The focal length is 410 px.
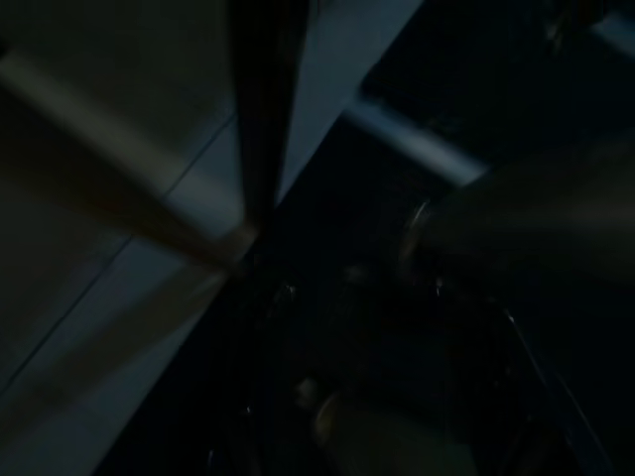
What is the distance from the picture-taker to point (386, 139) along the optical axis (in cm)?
88.7

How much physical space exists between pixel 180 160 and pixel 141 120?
129 millimetres

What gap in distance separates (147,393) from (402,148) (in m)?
0.690

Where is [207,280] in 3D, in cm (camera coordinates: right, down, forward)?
(-20.4, 8.0, 72.2)

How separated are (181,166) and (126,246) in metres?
0.183

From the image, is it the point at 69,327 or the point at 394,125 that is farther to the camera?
the point at 394,125

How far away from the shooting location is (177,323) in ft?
2.315

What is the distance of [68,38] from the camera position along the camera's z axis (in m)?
0.840

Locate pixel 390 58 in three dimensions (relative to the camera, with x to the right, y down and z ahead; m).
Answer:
(0.162, -0.420, 0.952)

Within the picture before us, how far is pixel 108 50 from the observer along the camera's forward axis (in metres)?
0.841

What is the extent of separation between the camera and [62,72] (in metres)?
0.820

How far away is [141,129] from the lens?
2.655 ft

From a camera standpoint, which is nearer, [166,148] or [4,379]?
[4,379]

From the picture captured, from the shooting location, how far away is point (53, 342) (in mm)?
671

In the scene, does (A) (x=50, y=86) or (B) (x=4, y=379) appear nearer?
(B) (x=4, y=379)

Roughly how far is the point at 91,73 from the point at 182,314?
1.760 ft

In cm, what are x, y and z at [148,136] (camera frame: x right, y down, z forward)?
(-34.5, -19.7, 79.9)

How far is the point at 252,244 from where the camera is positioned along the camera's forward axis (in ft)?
2.501

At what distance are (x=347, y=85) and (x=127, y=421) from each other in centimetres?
78.5

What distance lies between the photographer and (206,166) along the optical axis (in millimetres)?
812

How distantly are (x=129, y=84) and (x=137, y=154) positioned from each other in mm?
159
